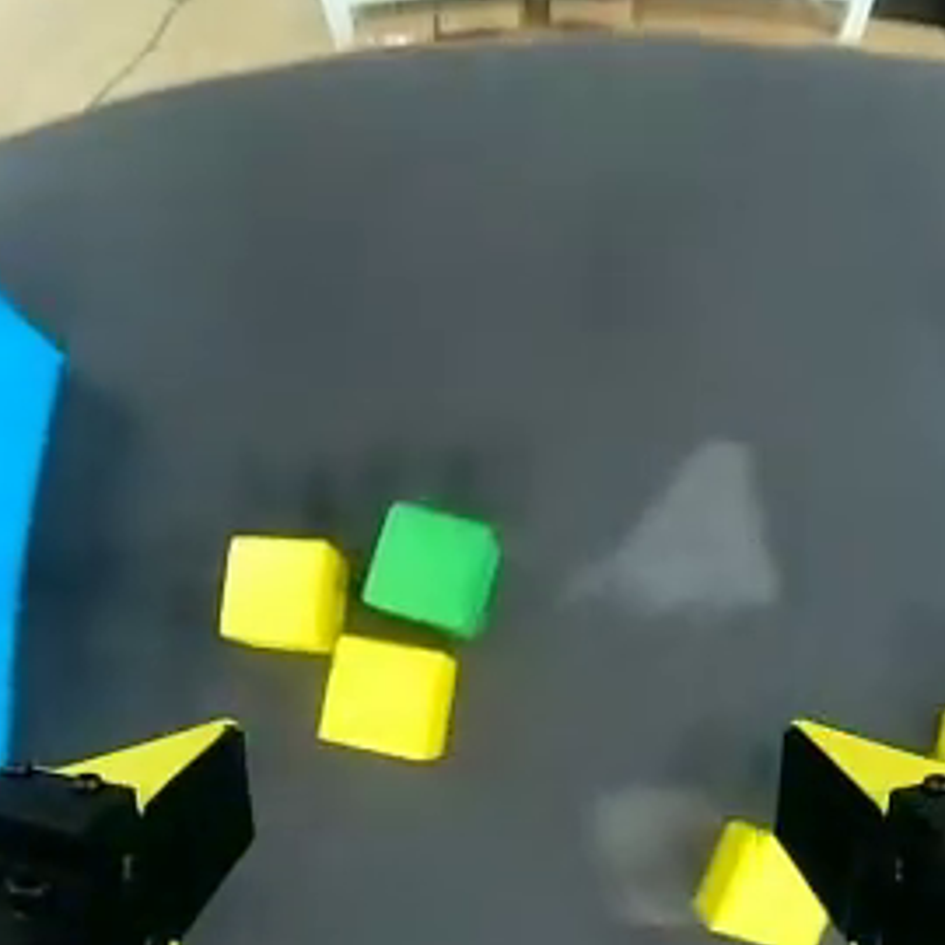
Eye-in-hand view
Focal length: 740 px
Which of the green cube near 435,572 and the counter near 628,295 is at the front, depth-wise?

the green cube

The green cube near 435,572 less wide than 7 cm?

yes

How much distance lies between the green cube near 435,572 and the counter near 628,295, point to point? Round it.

12 cm

